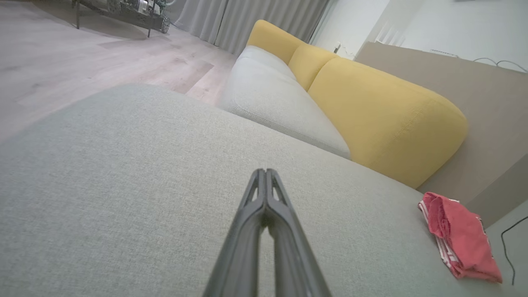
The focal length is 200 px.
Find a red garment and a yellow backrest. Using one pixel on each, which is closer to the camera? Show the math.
Red garment: at (455, 225), depth ≈ 40.4 cm
Yellow backrest: at (400, 125), depth ≈ 72.6 cm
Comparison: 40.4 < 72.6
Answer: red garment
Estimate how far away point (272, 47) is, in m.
2.644
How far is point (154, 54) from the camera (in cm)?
173.6
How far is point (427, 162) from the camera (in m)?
0.777
